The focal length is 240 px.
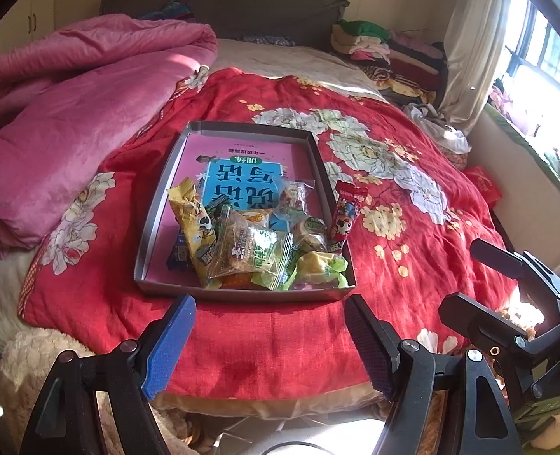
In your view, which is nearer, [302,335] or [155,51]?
[302,335]

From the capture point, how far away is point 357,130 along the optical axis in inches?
20.76

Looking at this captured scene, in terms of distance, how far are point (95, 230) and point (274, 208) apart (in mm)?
244

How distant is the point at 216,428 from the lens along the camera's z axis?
0.329 metres

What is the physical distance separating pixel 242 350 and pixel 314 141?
0.340 m

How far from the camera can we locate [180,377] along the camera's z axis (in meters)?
0.181

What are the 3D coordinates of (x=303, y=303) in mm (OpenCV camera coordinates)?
(25, 81, 246)

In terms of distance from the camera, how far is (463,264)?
0.300m

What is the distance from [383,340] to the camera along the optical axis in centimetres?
7.7

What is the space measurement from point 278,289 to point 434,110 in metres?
1.857

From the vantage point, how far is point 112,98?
331 mm

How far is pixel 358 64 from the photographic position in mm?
1363

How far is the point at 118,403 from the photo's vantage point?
43 mm

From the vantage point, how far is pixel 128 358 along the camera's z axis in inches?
2.48

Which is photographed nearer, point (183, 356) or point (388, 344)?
point (388, 344)

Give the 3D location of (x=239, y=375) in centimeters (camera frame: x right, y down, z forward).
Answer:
(-3.8, 14.2, 19.7)

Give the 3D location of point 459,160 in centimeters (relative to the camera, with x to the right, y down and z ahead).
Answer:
(120.7, -45.8, 122.9)

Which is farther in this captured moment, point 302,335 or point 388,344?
point 302,335

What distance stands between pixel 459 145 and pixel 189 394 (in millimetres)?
1694

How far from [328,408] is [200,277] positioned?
0.792 ft

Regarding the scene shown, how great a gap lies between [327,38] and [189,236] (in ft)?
7.184

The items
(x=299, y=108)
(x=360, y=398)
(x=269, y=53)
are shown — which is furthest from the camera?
(x=269, y=53)

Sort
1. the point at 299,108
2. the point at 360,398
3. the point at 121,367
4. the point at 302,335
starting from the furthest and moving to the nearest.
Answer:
the point at 299,108 > the point at 360,398 > the point at 302,335 > the point at 121,367
